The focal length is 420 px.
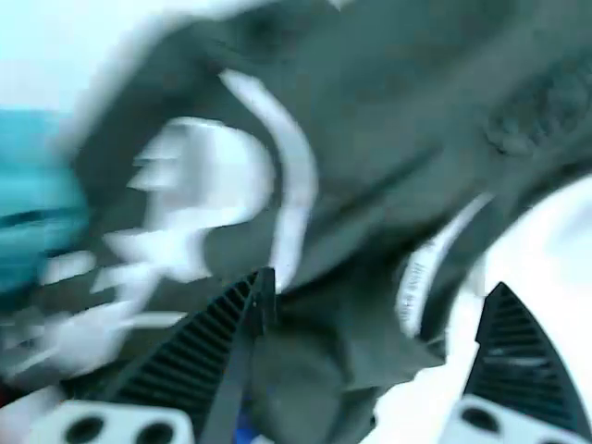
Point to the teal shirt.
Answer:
(29, 214)

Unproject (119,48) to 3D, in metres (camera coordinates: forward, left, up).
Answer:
(0.175, 0.073, 0.072)

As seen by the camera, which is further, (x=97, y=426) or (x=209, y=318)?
(x=209, y=318)

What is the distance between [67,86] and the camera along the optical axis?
7.05 inches

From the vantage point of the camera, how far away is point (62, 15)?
17.3cm

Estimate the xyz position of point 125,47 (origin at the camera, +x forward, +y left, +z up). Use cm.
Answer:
(17.4, 7.1, 7.2)

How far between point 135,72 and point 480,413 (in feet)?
0.560

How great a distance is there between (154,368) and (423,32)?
0.132 m

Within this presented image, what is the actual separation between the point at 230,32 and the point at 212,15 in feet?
0.043

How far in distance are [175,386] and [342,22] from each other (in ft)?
0.422

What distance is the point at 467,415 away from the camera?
68 mm

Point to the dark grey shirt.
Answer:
(388,140)

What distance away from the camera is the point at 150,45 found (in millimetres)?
173

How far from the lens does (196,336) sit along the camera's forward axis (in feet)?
0.300

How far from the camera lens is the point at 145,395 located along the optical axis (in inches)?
2.98

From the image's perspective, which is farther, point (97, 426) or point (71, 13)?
point (71, 13)

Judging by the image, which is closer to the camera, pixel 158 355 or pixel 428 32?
pixel 158 355

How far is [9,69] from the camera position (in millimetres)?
177

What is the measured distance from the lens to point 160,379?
0.260ft
